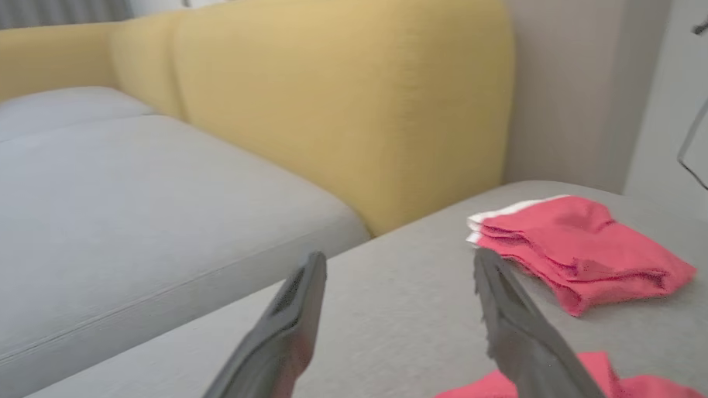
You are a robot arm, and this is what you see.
(1) How far is the surface at (612, 317) from me, looking through this camera? Measure in cm.
Solution: 28.5 cm
(2) Using depth, how far is the surface at (415, 150) from the surface at (15, 320)? Measure in cm.
Solution: 52.9 cm
(3) I'm trying to figure out if the surface at (572, 283) or the surface at (415, 150) is closer to the camera. Which?
Solution: the surface at (572, 283)
